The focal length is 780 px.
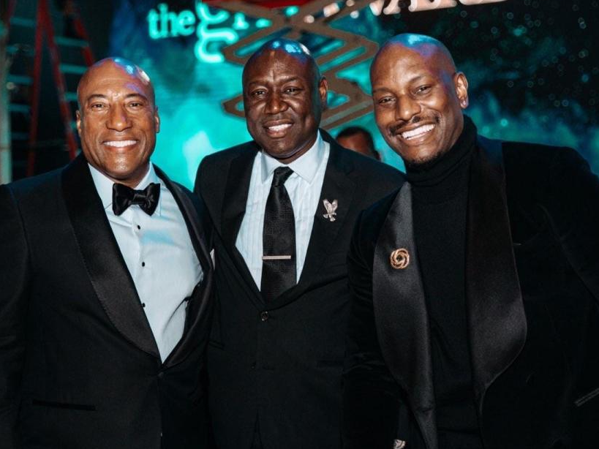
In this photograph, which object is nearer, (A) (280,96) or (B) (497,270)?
(B) (497,270)

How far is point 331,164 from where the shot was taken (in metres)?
2.59

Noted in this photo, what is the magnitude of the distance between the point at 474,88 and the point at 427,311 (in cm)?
445

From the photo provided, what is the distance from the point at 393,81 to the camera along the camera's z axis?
2.04m

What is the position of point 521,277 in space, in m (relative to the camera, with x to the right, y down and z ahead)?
(0.52, 0.12, 1.81)

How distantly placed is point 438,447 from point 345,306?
24.8 inches

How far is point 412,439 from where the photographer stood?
2020 mm

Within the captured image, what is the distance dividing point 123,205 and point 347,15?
4.68 meters

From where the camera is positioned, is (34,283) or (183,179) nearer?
(34,283)

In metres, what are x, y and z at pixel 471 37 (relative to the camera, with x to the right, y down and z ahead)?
(1.35, -1.46, 6.10)

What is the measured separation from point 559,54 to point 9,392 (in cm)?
497

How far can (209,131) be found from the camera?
724 cm

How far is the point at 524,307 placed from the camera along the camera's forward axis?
179 cm

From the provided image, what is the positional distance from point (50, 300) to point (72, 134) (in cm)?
567

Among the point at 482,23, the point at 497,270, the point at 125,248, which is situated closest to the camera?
the point at 497,270

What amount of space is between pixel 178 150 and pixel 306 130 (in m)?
4.87

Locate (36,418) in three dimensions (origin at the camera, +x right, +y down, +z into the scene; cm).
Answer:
(-70, 52, 208)

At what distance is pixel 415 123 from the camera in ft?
6.61

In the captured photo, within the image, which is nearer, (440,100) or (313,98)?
(440,100)

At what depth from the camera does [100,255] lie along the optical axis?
2.10m

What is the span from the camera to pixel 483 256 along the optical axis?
6.01 ft

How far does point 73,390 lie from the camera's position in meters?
2.06

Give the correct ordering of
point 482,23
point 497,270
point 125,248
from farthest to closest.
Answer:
point 482,23 → point 125,248 → point 497,270
